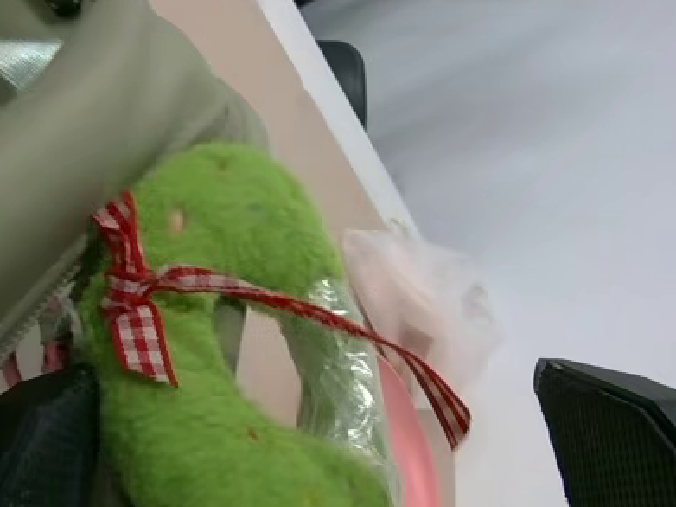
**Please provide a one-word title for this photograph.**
Plush

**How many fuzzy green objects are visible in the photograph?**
There is one fuzzy green object visible.

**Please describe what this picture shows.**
The picture shows a fuzzy green plush item with a red and white checked ribbon tied around it, lying among a grey-green fabric item, clear crinkled plastic and a pink object, with dark gripper fingers at the edges of the view.

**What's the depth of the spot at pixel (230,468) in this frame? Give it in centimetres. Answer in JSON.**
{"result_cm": 8.6}

